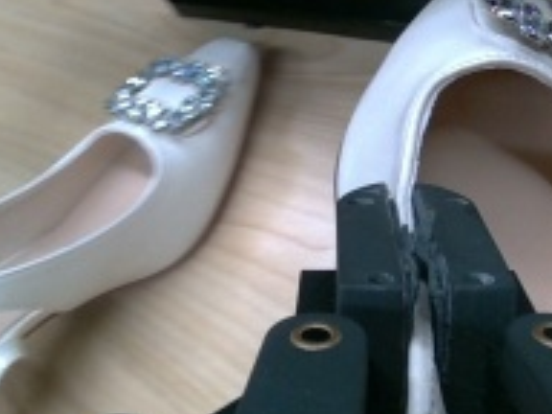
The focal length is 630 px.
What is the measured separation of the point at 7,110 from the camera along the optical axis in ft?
1.381

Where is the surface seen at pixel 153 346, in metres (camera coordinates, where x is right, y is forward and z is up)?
(-0.051, 0.273, -0.059)

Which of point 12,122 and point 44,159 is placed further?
point 12,122

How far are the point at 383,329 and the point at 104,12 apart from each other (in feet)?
1.274

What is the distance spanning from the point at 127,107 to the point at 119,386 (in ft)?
0.388

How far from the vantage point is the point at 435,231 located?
0.300 feet

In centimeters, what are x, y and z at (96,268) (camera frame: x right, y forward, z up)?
(-6.9, 25.3, -2.4)

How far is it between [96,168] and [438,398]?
25.5cm

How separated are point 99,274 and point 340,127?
4.61 inches

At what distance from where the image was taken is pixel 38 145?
0.385 m

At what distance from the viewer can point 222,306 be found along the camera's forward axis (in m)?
0.263

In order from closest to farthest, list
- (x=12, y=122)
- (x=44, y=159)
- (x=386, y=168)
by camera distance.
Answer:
(x=386, y=168) < (x=44, y=159) < (x=12, y=122)

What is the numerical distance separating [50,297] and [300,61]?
0.155 meters

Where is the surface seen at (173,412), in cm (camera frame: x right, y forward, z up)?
(-3.9, 25.3, -8.1)

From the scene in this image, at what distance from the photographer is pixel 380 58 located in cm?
28.1

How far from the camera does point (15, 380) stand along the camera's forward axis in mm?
305

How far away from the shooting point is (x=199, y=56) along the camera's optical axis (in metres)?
0.294

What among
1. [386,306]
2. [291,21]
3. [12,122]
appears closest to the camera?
[386,306]

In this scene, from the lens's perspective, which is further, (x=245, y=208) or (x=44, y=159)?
(x=44, y=159)

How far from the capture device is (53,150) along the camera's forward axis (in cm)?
37.5

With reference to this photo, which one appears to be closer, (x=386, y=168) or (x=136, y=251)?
(x=386, y=168)

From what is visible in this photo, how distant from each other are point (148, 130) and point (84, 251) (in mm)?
56

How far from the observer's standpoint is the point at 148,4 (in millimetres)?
399
